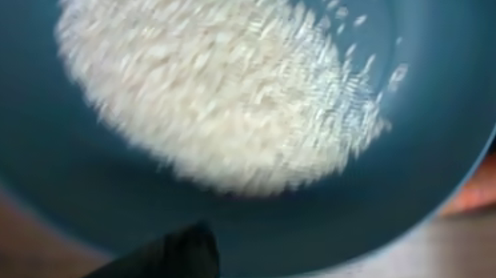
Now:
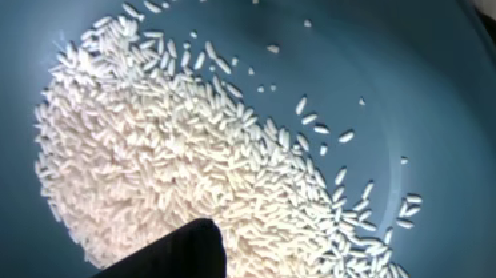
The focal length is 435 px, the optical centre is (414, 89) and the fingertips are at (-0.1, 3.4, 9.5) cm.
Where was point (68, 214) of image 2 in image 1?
[90, 73]
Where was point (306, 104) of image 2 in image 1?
out of view
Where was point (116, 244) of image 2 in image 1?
[142, 100]
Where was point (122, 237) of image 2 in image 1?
[150, 94]
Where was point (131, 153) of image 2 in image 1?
[171, 19]
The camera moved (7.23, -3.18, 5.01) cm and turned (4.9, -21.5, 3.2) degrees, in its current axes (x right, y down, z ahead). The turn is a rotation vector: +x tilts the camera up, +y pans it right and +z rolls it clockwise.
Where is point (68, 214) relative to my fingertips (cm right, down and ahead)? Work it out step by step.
Match in image 1: (90, 73)
Lens distortion: small
Corrected for the turn = (90, 73) rotated by (-4.9, 21.5, -3.2) degrees = (296, 121)
Disparity in x = 296 − 68 = 228 px
Pixels from centre = 296 − 414 = -118 px
Depth = (focal length × move right − pixels from centre × move ahead) ÷ disparity = (435 × 7.23 − (-118) × 5.01) ÷ 228 = (3145.05 − (-591.18)) ÷ 228 = 3736.23 ÷ 228 = 16.4 cm
Right of the camera ≈ -13.2 cm
Down from the camera ≈ 4.8 cm
Offset = (right, down, depth) − fingertips = (-13.2, 4.8, 16.4) − (-0.1, 3.4, 9.5) = (-13.1, 1.4, 6.9) cm
Between the fingers? no
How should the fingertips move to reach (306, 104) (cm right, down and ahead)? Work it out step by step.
Match in image 1: out of view, so can't triangulate
Depth by eye ≈ 14.8 cm
Right of the camera = (x − centre x) × depth ÷ focal length = (306 − 414) × 14.8 ÷ 435 = -3.7 cm
Down from the camera = (y − centre y) × depth ÷ focal length = (104 − 89) × 14.8 ÷ 435 = 0.5 cm
Offset = (right, down, depth) − fingertips = (-3.7, 0.5, 14.8) − (-0.1, 3.4, 9.5) = (-3.6, -2.9, 5.3) cm
Between the fingers? no
